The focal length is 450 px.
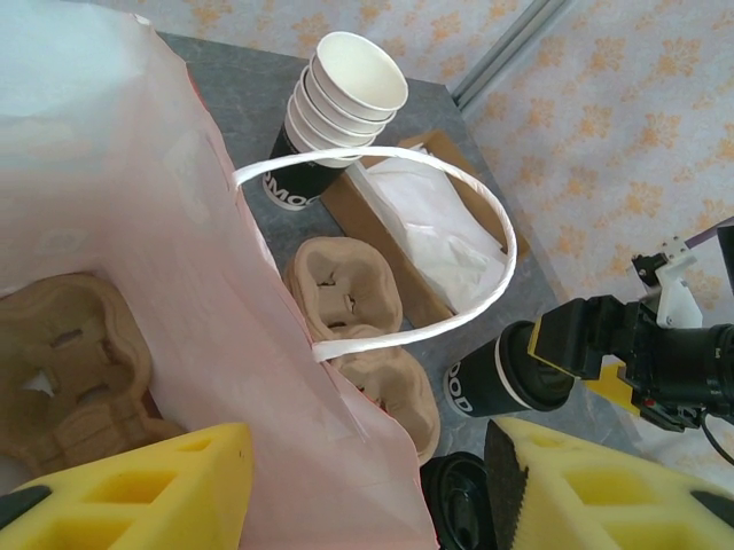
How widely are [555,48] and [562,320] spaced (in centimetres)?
55.3

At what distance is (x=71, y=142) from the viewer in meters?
0.190

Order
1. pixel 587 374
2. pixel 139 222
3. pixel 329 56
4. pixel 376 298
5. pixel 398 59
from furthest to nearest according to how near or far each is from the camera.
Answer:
pixel 398 59 → pixel 376 298 → pixel 329 56 → pixel 587 374 → pixel 139 222

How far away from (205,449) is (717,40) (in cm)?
74.6

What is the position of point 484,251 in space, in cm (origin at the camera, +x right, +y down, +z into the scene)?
(16.8, -3.3, 61.4)

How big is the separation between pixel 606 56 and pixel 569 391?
51.9 centimetres

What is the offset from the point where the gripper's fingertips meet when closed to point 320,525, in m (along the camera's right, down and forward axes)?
(-0.019, 0.076, 0.106)

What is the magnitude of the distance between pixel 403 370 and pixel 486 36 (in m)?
0.618

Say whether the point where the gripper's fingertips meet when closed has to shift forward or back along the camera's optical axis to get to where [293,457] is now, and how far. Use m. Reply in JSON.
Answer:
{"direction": "forward", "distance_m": 0.109}

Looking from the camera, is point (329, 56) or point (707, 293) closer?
point (329, 56)

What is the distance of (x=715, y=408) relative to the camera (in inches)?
11.31

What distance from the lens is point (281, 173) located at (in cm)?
46.0

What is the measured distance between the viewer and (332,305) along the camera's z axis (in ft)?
1.465

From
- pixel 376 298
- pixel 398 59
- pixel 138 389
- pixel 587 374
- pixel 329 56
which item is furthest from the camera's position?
pixel 398 59

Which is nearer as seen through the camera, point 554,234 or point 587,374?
point 587,374

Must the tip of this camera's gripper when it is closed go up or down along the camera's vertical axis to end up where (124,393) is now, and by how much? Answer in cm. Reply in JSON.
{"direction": "down", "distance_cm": 4.2}

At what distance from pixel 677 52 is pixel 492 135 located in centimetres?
30.0

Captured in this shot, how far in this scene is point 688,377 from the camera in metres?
0.294

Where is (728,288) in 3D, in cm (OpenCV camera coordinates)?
(47.1, 1.6, 57.2)

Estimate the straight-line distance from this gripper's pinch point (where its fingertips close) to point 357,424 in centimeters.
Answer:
6.2

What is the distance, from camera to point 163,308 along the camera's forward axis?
10.60 inches

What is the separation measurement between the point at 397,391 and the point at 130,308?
0.232 metres

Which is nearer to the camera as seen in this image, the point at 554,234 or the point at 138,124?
the point at 138,124

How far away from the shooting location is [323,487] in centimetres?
19.0

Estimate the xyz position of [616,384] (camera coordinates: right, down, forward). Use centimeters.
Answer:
(22.1, 9.4, 38.8)

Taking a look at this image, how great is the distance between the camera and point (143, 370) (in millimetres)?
296

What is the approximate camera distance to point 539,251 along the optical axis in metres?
0.769
